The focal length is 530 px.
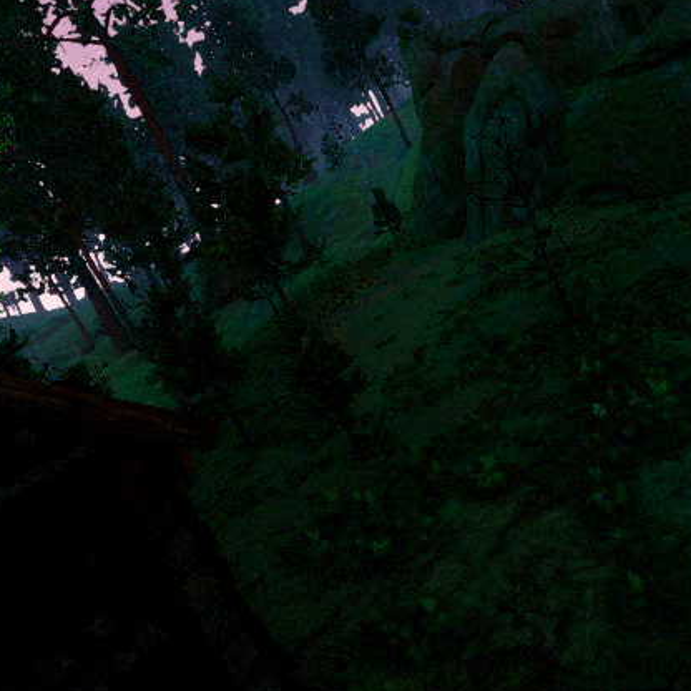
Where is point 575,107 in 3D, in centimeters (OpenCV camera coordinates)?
(892, -922, 2050)

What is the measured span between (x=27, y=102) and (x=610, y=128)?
4897cm

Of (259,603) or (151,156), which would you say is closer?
(259,603)

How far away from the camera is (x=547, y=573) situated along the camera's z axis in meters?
5.96

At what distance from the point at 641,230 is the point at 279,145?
34865 millimetres

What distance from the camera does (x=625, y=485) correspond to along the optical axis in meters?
6.51

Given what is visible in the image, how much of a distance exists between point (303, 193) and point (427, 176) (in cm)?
3918

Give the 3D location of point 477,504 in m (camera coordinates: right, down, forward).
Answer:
(2.03, 2.44, 8.08)

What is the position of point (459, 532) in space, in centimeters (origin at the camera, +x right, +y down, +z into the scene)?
(164, 269, 755)

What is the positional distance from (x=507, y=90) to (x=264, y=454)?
22.1 meters

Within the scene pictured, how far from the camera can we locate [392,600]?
22.2ft

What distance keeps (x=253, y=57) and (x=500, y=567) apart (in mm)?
73281

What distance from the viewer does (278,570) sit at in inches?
355

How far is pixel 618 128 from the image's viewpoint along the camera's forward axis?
1889 cm

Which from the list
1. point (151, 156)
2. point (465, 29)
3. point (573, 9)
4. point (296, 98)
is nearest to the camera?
point (573, 9)

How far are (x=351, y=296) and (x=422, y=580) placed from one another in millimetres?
20974

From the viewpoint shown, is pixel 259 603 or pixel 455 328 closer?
pixel 259 603

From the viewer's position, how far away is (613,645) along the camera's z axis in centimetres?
471

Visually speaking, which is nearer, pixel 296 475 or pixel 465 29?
pixel 296 475

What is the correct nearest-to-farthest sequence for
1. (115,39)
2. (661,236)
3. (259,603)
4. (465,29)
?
(259,603) < (661,236) < (465,29) < (115,39)

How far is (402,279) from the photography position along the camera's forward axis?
27609 millimetres

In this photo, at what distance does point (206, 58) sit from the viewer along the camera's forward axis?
8109 centimetres

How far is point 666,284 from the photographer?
1267 cm
